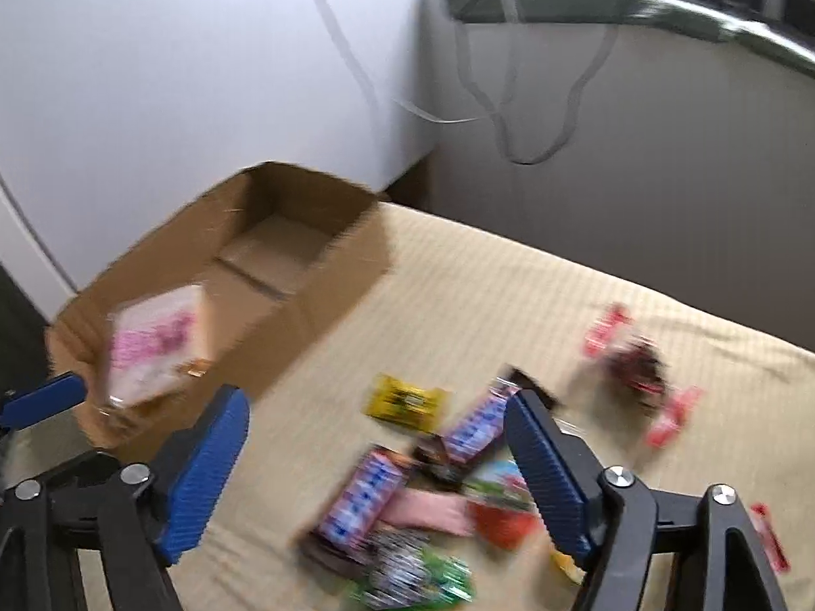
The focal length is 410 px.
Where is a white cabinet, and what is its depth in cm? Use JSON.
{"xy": [140, 37], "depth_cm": 27.8}
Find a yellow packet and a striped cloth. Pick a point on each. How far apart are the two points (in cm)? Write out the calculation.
Yellow packet: at (408, 399), depth ≈ 23.4 cm
Striped cloth: at (503, 305), depth ≈ 28.0 cm
Offset in the image plane ≈ 9.0 cm
Depth offset = 28.0 - 23.4 = 4.6 cm
Straight-line distance = √(offset in the image plane² + depth offset²) = √(9.0² + 4.6²) = 10.1 cm
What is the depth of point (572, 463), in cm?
7.5
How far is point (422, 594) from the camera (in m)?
0.144
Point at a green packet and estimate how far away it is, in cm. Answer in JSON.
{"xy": [417, 584], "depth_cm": 14.8}
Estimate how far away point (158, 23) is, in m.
0.284
